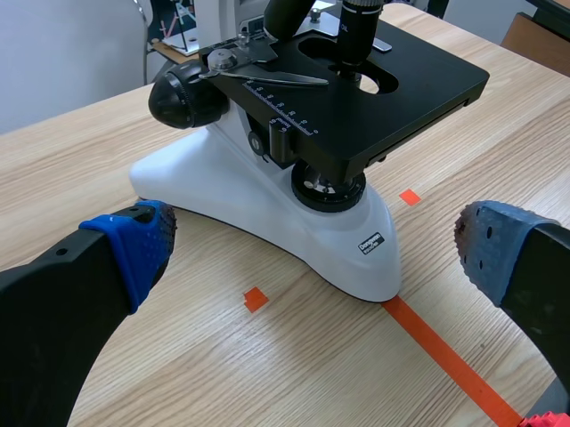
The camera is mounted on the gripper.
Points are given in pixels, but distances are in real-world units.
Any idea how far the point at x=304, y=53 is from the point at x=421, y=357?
26.4 cm
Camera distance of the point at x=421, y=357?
29.6 cm
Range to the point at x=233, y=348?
29.7 cm
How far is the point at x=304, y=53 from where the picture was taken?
25.9 cm
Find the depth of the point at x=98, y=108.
49.6 cm
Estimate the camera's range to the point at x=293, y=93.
21.8 cm
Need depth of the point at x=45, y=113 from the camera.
117.7 cm
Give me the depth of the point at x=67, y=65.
116.0 cm
